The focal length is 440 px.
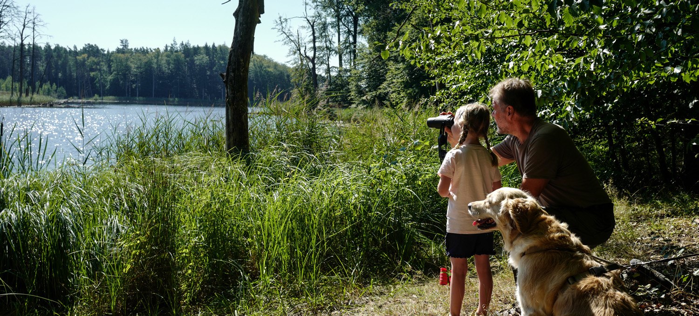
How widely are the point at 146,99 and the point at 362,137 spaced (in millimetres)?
34011

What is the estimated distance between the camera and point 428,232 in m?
5.12

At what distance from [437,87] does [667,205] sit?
5607 millimetres

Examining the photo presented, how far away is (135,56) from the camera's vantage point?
46.7m

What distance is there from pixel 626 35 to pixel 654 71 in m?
0.97

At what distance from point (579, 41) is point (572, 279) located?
244cm

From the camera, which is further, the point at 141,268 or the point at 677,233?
the point at 677,233

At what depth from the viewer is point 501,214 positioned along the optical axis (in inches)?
93.1

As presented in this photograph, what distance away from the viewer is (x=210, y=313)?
3.64m

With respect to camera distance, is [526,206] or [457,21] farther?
[457,21]

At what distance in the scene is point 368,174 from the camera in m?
5.38

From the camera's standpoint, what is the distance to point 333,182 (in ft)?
16.9

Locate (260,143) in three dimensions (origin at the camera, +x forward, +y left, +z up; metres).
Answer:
(8.24, 1.67, 0.27)

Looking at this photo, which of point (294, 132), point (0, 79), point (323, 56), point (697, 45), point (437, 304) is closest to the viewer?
point (697, 45)

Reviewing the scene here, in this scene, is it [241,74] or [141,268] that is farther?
[241,74]

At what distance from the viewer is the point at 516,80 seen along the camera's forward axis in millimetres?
2840

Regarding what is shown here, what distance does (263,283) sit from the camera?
12.5 feet

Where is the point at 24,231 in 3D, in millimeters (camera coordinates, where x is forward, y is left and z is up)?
(3771, 2774, -625)

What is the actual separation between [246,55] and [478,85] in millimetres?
3979

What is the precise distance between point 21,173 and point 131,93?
33.4m

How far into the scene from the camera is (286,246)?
13.2 ft

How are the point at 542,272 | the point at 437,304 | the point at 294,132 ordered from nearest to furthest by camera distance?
1. the point at 542,272
2. the point at 437,304
3. the point at 294,132

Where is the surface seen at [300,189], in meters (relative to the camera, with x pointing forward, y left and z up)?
(4.98, 0.55, -0.36)
